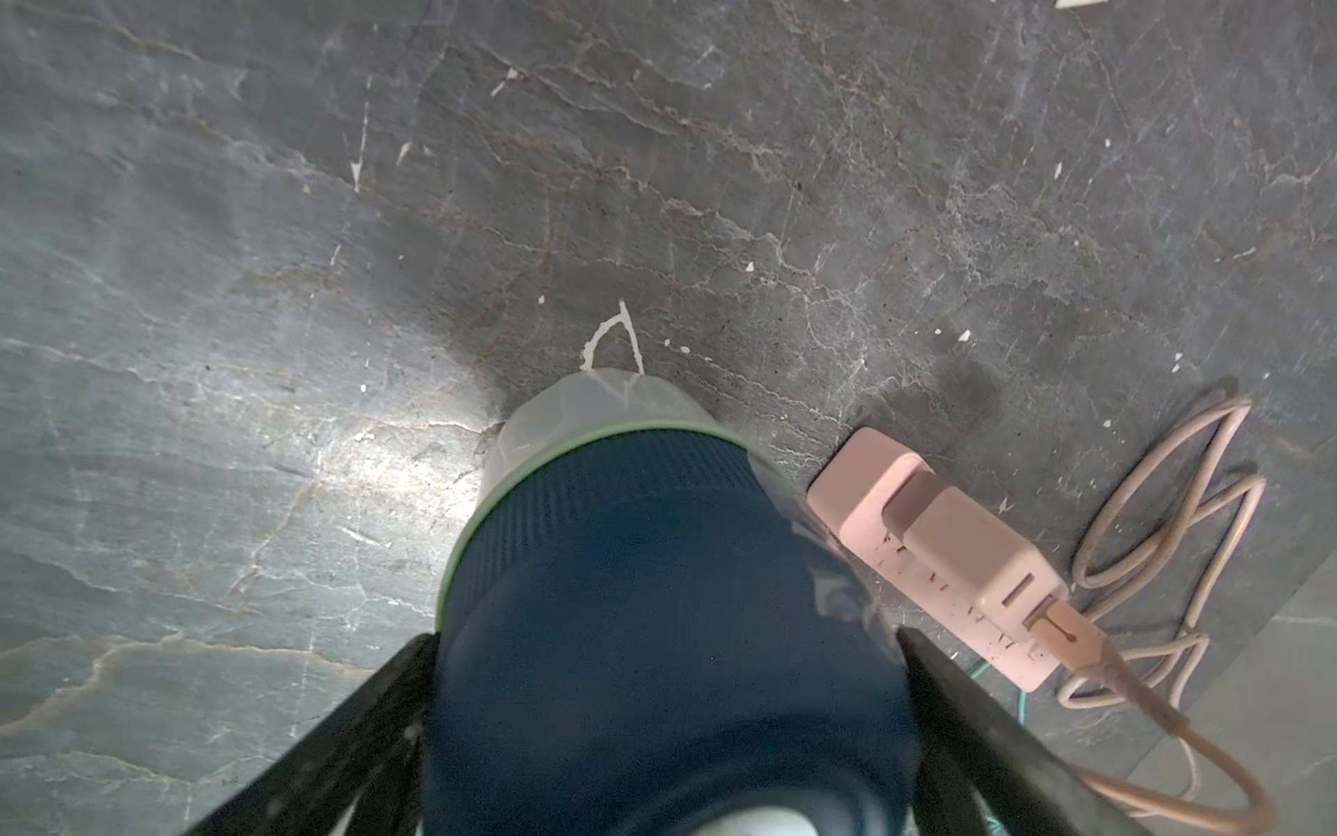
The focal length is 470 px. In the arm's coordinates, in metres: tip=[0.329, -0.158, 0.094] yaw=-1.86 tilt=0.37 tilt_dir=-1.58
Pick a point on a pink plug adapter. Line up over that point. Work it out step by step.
Pink plug adapter: pixel (916, 529)
Going straight down, the gripper lands at: (586, 468)
Error right in the image ≈ 0.109 m
Error up in the image ≈ -0.021 m
Image right, in the arm's axes = (cos(yaw), sin(yaw)) = (cos(-1.86), sin(-1.86)) = (-0.285, -0.958)
Image up, in the arm's axes = (-sin(yaw), cos(yaw)) = (0.958, -0.285)
Move = error right · image right + error up · image up = 0.109 · (-0.285, -0.958) + (-0.021) · (0.958, -0.285) = (-0.051, -0.098) m
Target = tip + move = (0.329, -0.158) + (-0.051, -0.098) = (0.278, -0.256) m
Distance to move = √((-0.051)² + (-0.098)²) = 0.110 m
Lined up before moving (within 0.02 m)? 0.110 ≥ 0.02, so no
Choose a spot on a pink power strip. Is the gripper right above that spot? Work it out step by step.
Pink power strip: pixel (874, 465)
Going straight down, the gripper lands at: (586, 468)
Error right in the image ≈ 0.109 m
Error up in the image ≈ -0.007 m
Image right, in the arm's axes = (cos(yaw), sin(yaw)) = (cos(-1.86), sin(-1.86)) = (-0.285, -0.958)
Image up, in the arm's axes = (-sin(yaw), cos(yaw)) = (0.958, -0.285)
Move = error right · image right + error up · image up = 0.109 · (-0.285, -0.958) + (-0.007) · (0.958, -0.285) = (-0.038, -0.102) m
Target = tip + move = (0.329, -0.158) + (-0.038, -0.102) = (0.291, -0.260) m
Distance to move = √((-0.038)² + (-0.102)²) = 0.109 m
Lined up (within 0.02 m)? 0.109 ≥ 0.02, so no
